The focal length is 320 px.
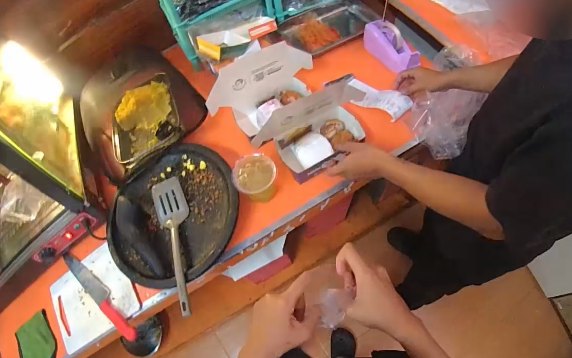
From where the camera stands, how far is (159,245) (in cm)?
66.9

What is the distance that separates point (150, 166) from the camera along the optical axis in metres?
0.765

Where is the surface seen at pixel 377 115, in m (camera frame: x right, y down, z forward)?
(0.232, -0.168, 0.785)

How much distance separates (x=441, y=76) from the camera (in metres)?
0.656

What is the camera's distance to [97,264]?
0.698 m

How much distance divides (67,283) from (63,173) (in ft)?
1.021

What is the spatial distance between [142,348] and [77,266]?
672 mm

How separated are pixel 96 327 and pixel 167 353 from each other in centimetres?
70.0

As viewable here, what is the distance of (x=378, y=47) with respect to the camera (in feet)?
2.771

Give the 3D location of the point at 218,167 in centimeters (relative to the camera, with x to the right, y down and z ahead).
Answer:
(-15.6, -2.9, 72.6)

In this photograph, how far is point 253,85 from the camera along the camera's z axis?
77.0 cm

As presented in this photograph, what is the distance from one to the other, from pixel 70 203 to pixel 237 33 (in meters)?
0.753

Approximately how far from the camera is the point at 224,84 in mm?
729

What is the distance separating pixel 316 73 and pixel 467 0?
0.579 meters

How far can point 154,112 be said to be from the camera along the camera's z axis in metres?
0.875

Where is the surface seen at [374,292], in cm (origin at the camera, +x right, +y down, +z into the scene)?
(11.0, 14.3, 37.0)

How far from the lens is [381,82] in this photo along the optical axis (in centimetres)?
85.4

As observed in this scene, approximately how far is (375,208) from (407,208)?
0.184m
